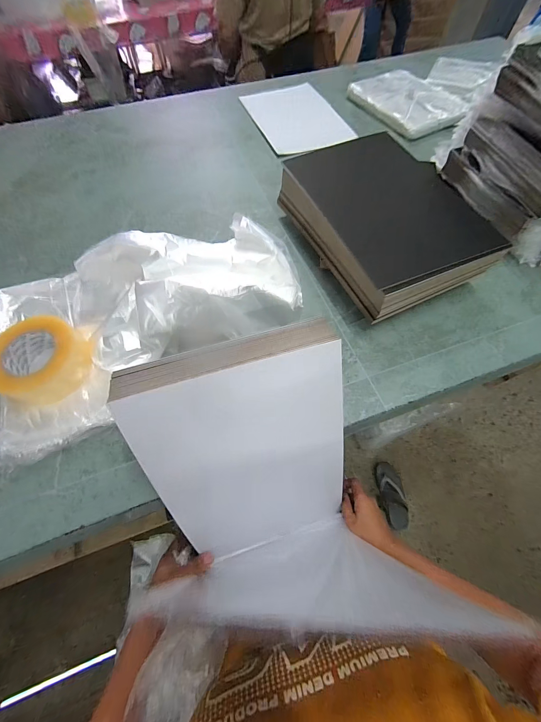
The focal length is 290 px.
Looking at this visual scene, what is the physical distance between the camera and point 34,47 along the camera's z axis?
1.360m

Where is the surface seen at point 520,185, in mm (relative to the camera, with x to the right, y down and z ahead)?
(469, -329, 538)

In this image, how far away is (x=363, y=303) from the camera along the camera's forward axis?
0.509 metres

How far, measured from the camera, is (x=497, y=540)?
1.156 m

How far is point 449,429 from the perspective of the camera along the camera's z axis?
1.300 meters

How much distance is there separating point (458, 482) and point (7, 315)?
1.578 m

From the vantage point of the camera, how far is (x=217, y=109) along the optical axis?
96.7cm

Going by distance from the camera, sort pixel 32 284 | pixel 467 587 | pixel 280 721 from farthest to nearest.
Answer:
pixel 32 284
pixel 467 587
pixel 280 721

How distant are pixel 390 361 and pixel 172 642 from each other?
0.510m

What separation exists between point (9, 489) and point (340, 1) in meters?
2.729

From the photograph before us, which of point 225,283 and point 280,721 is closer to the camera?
point 280,721

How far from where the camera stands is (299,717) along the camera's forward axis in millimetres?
210

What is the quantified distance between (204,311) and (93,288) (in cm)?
24.0

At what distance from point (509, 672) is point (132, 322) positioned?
0.623 meters

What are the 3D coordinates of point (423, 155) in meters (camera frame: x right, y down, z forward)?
(0.438, -0.589, 0.824)

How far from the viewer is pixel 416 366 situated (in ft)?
1.632

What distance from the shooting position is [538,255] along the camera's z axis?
58.0cm

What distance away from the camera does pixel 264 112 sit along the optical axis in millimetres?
941

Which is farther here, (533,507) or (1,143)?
(533,507)

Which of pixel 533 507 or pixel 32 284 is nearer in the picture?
pixel 32 284

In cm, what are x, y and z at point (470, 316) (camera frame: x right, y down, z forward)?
(38.0, -8.5, 54.4)

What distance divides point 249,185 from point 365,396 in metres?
0.627

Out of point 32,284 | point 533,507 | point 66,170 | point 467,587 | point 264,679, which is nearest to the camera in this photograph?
point 264,679
